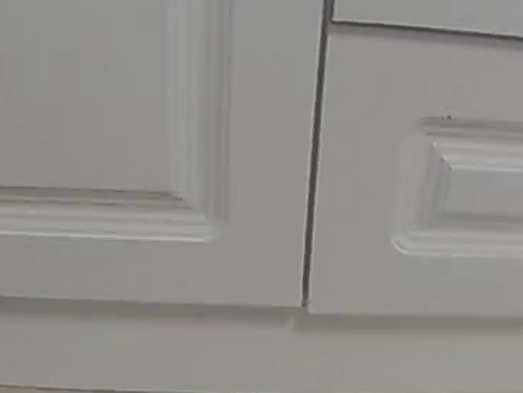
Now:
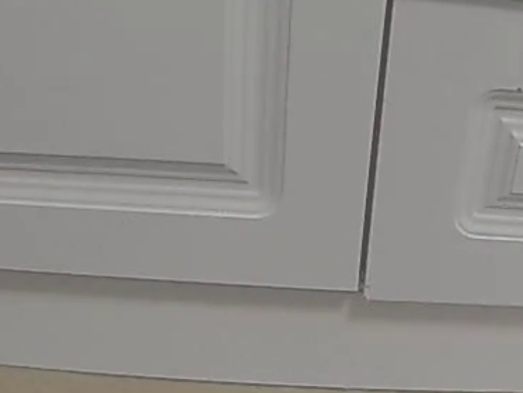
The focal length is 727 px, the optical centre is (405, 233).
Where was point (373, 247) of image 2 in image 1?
[315, 265]
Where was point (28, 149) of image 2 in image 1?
out of view
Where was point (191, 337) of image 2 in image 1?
[145, 351]
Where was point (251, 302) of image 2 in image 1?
[201, 317]
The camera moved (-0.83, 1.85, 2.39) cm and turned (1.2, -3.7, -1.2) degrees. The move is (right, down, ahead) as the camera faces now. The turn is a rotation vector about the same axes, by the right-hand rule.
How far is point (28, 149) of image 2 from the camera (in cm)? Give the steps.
Same point in image 1: out of view, so can't triangulate
Depth by eye ≈ 35.9 cm
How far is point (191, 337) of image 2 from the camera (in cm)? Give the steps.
Same point in image 1: (145, 351)
Lens distortion: too large to triangulate
Depth by eye ≈ 43.9 cm
